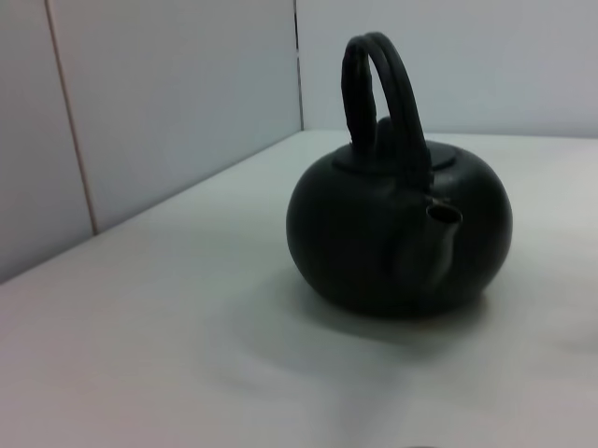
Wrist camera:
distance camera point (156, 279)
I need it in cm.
41.2 centimetres.
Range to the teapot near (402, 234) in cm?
28.8 centimetres.
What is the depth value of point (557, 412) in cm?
25.6 centimetres.
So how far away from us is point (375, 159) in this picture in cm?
32.5 centimetres.
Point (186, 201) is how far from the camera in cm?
57.3 centimetres.
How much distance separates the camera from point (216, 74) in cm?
62.7 centimetres.
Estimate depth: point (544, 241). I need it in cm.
42.0 centimetres.
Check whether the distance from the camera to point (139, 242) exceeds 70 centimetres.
No.
